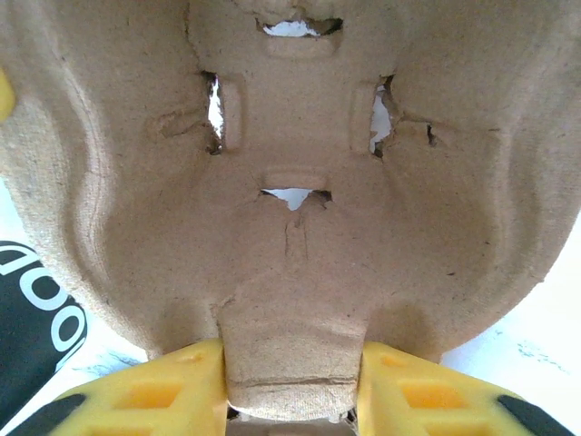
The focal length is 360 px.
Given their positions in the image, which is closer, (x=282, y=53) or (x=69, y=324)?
(x=282, y=53)

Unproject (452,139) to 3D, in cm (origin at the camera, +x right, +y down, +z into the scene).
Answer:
(3.4, -1.7, 7.4)

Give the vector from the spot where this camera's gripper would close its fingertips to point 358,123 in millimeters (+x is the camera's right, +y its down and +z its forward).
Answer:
(18, -63, 7)

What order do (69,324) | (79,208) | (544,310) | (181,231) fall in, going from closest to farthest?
(79,208)
(181,231)
(544,310)
(69,324)

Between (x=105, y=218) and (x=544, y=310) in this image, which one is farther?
(x=544, y=310)

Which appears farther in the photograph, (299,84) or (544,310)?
(544,310)

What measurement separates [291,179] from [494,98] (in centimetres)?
5.4

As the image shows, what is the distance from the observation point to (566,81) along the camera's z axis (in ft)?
0.181

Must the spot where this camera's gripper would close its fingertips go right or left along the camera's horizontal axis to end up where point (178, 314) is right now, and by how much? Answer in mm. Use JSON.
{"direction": "left", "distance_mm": 27}

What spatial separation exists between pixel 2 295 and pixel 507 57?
0.175 meters

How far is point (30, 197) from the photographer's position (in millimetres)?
60

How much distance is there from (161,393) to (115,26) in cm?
7.1

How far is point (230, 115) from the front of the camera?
96 mm

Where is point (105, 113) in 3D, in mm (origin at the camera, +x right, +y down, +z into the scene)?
(-34, -20, 65)

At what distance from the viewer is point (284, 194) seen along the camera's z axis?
122 millimetres

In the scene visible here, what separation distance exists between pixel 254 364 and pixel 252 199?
4.3cm

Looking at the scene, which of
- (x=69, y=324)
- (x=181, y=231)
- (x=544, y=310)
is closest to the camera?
(x=181, y=231)

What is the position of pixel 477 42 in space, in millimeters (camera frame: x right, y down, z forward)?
(34, -32, 64)

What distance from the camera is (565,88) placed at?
0.056 metres

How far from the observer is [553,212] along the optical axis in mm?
64

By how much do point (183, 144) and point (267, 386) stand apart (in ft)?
0.200

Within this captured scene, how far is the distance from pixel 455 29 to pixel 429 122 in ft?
0.062

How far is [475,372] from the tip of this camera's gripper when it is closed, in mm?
84

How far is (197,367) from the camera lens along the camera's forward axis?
2.96 inches

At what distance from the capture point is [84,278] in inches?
2.77

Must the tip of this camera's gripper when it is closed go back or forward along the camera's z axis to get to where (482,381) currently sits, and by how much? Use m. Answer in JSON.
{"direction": "back", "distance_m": 0.024}

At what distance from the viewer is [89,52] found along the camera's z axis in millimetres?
60
